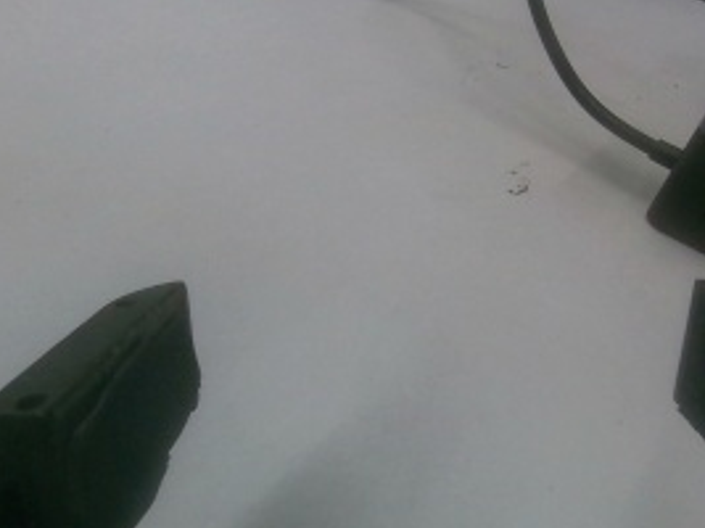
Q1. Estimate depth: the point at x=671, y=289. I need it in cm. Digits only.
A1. 22.0

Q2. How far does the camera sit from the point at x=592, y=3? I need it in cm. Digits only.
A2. 46.6

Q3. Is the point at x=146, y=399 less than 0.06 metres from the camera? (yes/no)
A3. no

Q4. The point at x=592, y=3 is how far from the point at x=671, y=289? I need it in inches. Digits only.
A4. 13.4

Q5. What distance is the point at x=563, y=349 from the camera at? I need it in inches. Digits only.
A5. 7.5

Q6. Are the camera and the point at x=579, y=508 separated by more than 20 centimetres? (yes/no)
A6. no

